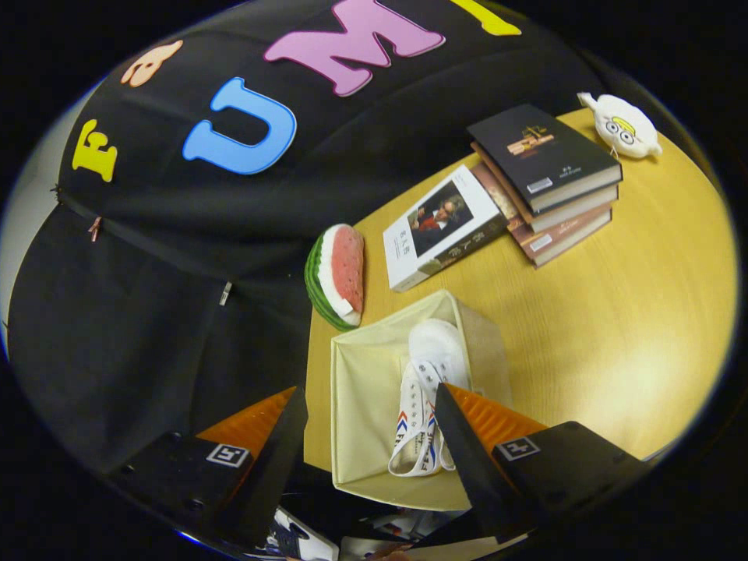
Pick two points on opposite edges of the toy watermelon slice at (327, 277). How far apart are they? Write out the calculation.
Physical size ≈ 14.4 cm
Endpoints: (305, 277), (362, 277)
Size in pixels = 362 − 305 = 57 px
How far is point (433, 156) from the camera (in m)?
0.670
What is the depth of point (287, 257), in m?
1.036
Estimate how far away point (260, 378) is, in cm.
98.9
